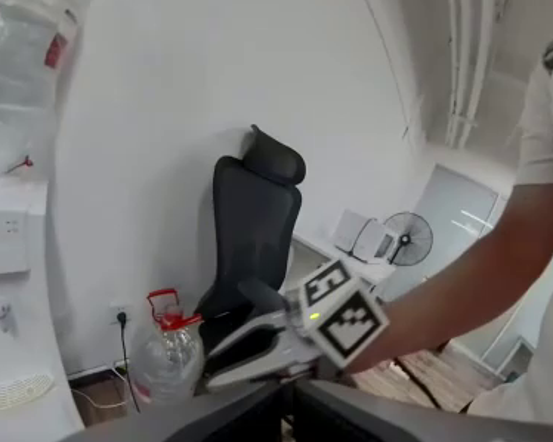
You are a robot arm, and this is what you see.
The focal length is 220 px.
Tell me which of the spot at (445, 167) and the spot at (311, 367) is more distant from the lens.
The spot at (445, 167) is deeper.

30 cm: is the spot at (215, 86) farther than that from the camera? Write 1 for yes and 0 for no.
1

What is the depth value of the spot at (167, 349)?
The camera is 56 cm from the spot at (167, 349).

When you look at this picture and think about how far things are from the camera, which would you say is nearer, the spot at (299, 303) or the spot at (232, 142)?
Should be the spot at (299, 303).

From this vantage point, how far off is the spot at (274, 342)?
21 cm from the camera.

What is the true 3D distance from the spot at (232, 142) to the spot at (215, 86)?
Around 20 cm.

